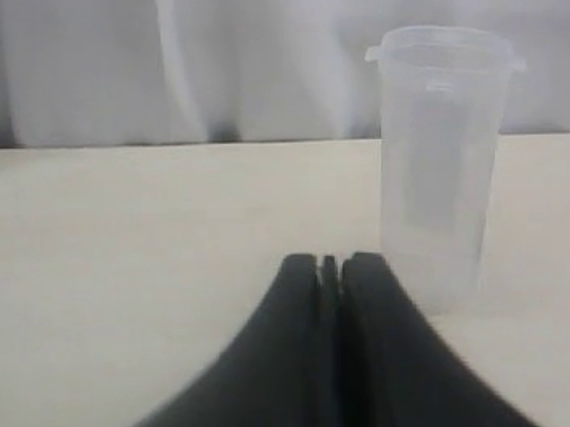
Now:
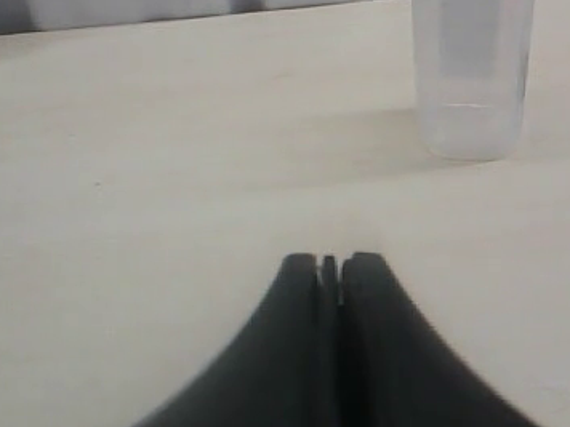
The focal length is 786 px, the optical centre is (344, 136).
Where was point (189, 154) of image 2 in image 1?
[159, 288]
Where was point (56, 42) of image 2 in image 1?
[37, 160]
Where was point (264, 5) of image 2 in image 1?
[241, 137]
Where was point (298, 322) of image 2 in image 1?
on the gripper
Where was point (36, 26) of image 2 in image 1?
[17, 143]
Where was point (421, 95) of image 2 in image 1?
[385, 247]
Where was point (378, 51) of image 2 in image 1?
[346, 193]
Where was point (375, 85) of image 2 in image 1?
[342, 227]
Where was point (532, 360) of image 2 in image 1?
out of view
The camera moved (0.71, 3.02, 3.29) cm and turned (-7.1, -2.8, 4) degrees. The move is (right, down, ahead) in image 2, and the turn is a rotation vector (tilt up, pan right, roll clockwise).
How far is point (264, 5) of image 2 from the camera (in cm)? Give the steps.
Match in image 1: (241, 137)
Lens distortion: small
With the camera's turn undone = (241, 137) rotated by (7.1, 2.8, -4) degrees = (276, 45)
Shift in y = 45 - 5 = 40 px
Pixels from centre = 45 - 136 = -91 px
Depth = (focal length * move down - pixels from centre * move ahead) / shift = (786 * 3.02 - (-91) * 3.29) / 40 = (2373.72 - (-299.39)) / 40 = 2673.11 / 40 = 66.8 cm
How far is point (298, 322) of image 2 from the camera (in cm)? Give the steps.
Match in image 1: it moves with the camera, so can't triangulate
Depth: about 9.1 cm
